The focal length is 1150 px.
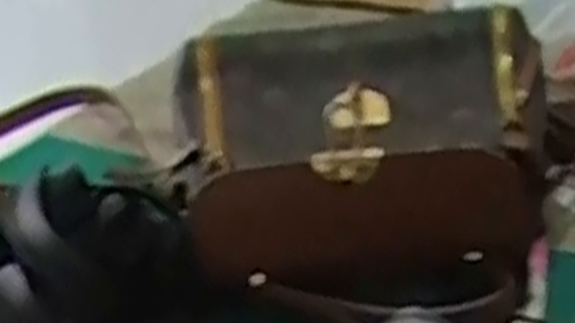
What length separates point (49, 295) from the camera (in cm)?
59.7

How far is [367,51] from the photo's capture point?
28.01 inches

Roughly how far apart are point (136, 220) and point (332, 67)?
0.168m

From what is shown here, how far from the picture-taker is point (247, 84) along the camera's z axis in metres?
0.721

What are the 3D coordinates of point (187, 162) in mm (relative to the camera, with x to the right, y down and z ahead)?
(-60, 0, 681)

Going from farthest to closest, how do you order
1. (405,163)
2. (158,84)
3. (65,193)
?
(158,84)
(65,193)
(405,163)

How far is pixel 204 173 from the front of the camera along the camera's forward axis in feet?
2.185

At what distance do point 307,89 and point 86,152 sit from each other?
0.230 meters

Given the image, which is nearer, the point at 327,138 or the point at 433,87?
the point at 327,138

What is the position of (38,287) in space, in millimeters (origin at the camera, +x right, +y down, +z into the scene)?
(-130, 66, 601)

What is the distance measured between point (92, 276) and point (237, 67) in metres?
0.185

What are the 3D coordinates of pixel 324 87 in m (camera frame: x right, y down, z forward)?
(0.022, -0.044, 0.685)

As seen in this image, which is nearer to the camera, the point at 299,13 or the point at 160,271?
the point at 160,271

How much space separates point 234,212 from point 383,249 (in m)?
0.082

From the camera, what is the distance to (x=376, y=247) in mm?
614

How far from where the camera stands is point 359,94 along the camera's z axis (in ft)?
2.203

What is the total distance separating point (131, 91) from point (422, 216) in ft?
1.192

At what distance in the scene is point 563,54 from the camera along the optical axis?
826mm

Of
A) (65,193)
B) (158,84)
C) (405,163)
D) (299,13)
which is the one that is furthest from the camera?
(299,13)

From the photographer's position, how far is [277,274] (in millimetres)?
624

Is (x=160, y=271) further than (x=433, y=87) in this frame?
No

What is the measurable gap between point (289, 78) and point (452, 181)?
166 mm

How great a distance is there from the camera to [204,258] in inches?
24.33
